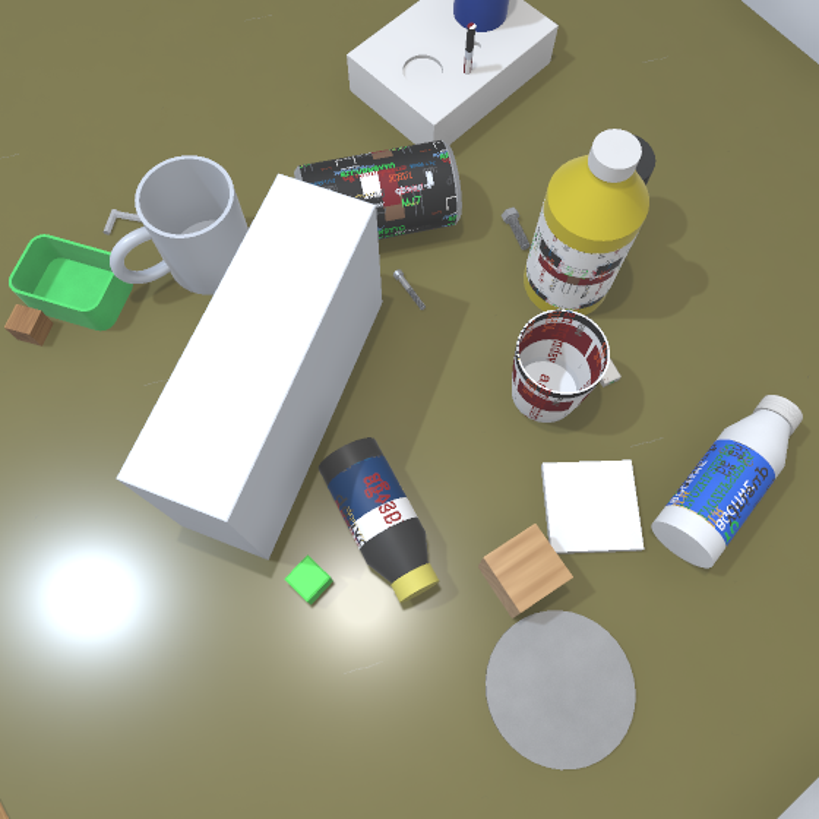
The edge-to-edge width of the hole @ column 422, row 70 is 3 cm.
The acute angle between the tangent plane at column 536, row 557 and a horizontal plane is 0°.
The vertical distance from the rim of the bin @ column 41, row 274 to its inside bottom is 3 cm.
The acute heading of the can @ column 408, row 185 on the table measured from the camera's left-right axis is 13°.
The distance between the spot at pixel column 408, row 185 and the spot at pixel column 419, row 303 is 9 cm.
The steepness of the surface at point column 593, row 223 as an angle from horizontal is 56°.
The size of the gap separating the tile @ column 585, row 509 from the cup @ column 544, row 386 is 3 cm.
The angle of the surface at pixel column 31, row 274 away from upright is 0°.
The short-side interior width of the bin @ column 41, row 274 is 5 cm.
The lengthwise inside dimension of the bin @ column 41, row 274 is 7 cm.
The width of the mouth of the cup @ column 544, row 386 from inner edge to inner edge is 6 cm.
